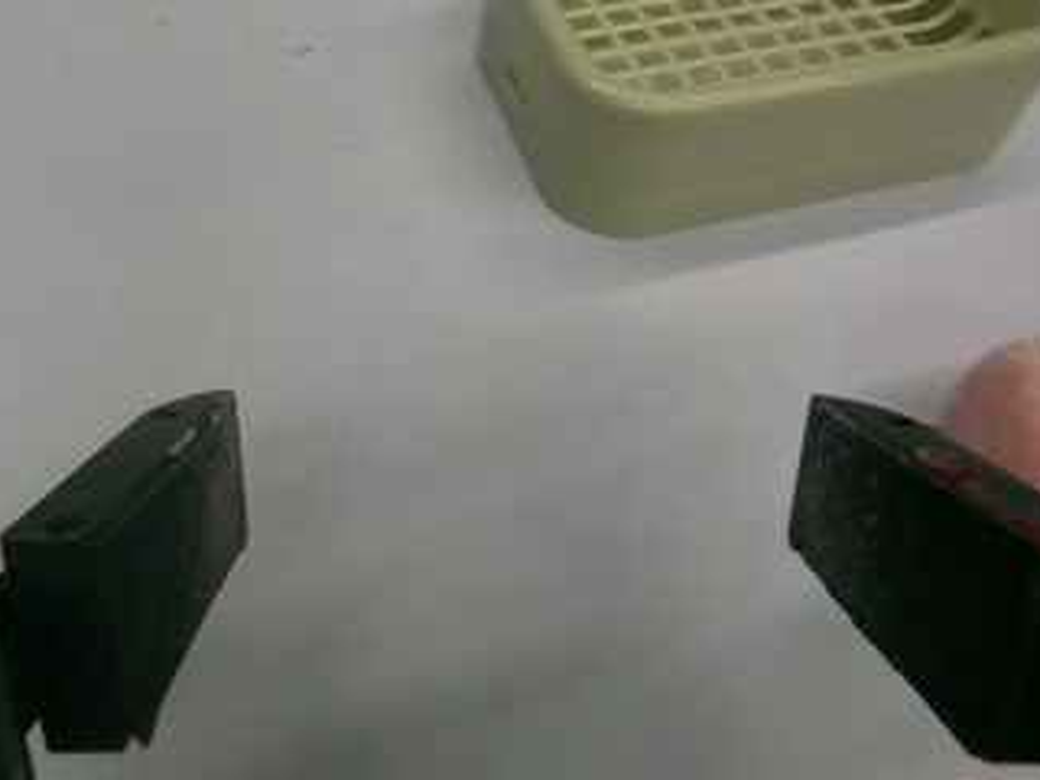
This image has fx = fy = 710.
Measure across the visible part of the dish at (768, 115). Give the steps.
Real span ≈ 11.8 cm
Opposite edges: (505, 118), (1018, 118)
Span in the image = 1018 - 505 = 513 px
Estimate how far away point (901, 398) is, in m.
0.141
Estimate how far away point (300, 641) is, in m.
0.116
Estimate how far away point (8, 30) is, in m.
0.194
